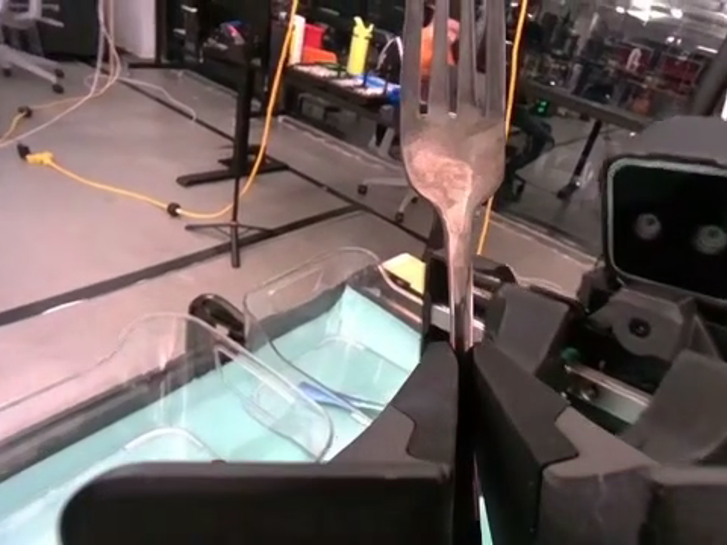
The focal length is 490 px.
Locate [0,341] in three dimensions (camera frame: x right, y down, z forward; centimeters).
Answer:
(-112.6, 21.6, 164.1)

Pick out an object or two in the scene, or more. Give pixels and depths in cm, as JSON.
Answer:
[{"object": "fork", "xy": [446, 167], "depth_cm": 11.3}]

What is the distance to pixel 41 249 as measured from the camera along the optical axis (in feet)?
6.88

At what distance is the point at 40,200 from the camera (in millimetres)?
2414

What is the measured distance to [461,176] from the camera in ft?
0.37

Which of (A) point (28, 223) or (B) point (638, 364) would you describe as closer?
(B) point (638, 364)

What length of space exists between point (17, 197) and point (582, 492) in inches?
112.95

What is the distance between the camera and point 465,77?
11.2 cm

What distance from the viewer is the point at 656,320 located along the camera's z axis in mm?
144

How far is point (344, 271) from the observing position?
0.53 metres

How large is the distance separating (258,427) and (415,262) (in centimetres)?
34.8

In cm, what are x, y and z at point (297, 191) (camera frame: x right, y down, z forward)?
(-38.8, -49.0, 302.7)

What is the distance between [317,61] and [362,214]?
89.5 cm

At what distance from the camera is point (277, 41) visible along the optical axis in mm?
2158

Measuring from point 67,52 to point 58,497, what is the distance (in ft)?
15.12

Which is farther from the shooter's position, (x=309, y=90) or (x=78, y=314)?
(x=309, y=90)

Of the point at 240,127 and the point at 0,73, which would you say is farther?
the point at 0,73

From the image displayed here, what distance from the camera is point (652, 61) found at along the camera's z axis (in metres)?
3.11
